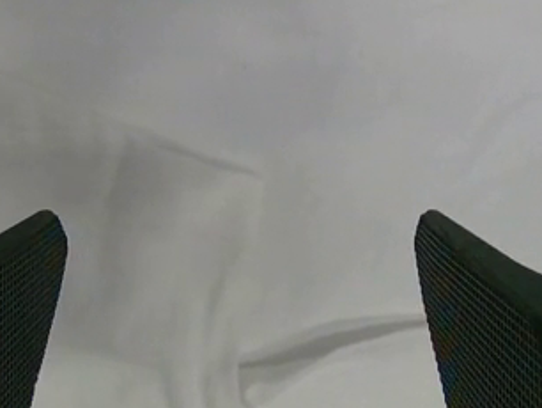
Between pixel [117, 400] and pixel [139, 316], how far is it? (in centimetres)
Around 3.0 cm.
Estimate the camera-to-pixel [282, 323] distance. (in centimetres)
Around 24.4 cm.
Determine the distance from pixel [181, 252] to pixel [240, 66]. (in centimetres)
Around 6.1 cm.
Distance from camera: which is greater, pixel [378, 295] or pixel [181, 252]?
Pixel [378, 295].
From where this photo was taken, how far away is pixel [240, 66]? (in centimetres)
Around 21.3 cm.
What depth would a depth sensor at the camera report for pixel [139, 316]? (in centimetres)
Around 22.3 cm.
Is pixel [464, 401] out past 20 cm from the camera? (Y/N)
N.
